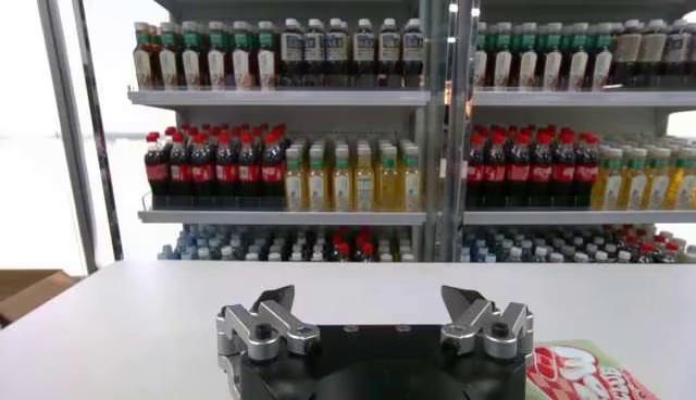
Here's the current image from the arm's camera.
<question>If I'm looking through this camera, how far away is point (178, 57), in cm?</question>
<answer>106.1</answer>
<question>Give the depth of point (62, 305) relative to the camera. Answer in cm.</question>
<answer>44.9</answer>
<question>Say the depth of point (438, 273). Answer in cm.</question>
<answer>54.8</answer>
<question>Say which is more distant from the camera: point (306, 314) or point (523, 82).</question>
<answer>point (523, 82)</answer>
<question>Judge whether point (342, 192) lies more than 200 cm away from the camera.</question>
<answer>no</answer>
